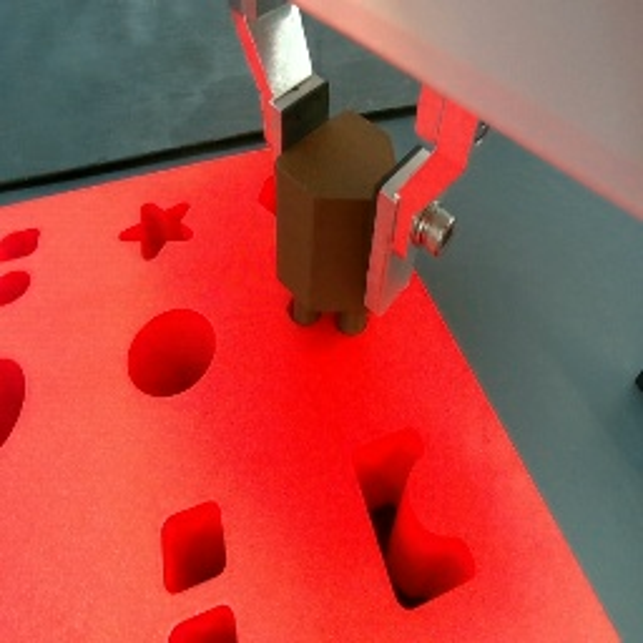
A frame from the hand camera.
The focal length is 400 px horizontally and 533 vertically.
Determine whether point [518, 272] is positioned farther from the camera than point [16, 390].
yes

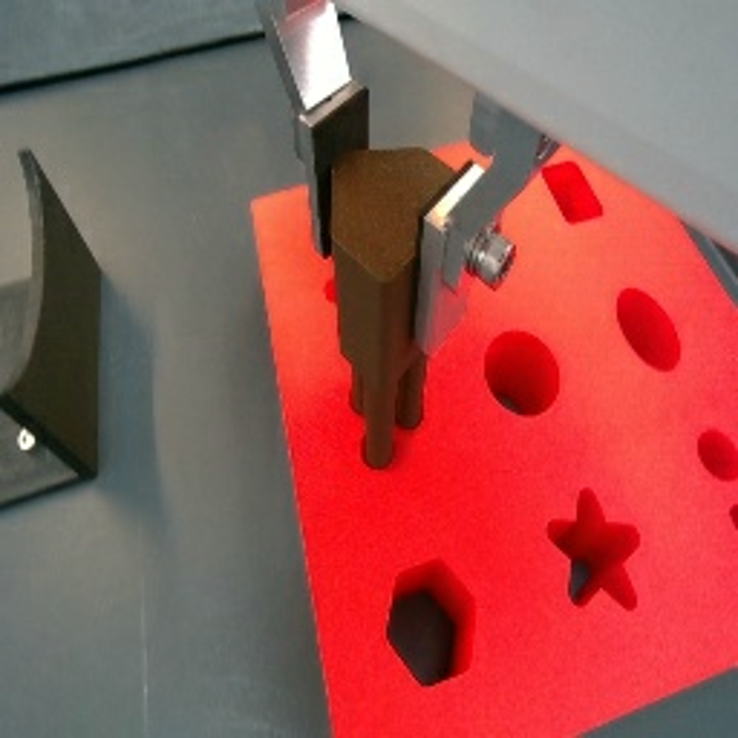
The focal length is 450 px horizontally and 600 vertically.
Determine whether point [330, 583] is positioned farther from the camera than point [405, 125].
no

